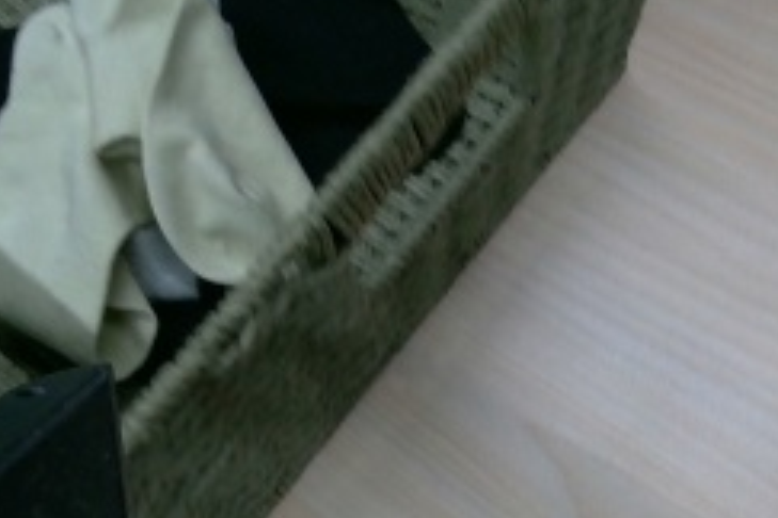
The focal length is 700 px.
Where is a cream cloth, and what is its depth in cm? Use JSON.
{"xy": [132, 142], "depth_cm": 24.0}
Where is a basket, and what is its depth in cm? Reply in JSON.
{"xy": [302, 369], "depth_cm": 19.0}
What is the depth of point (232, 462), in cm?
18.9
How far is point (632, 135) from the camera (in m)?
0.280
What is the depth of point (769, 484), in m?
0.233
